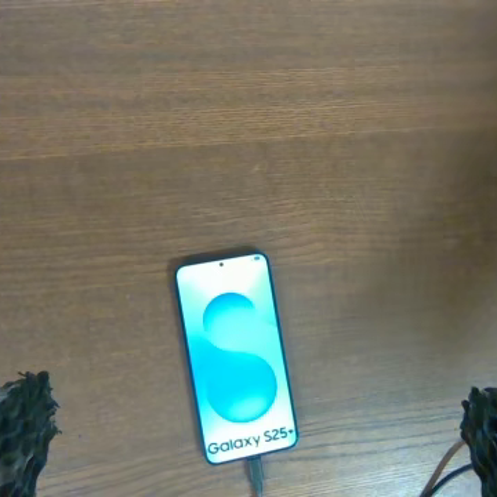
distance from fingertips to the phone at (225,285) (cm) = 25.9
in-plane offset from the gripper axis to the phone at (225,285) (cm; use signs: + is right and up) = (-3.2, -10.8)
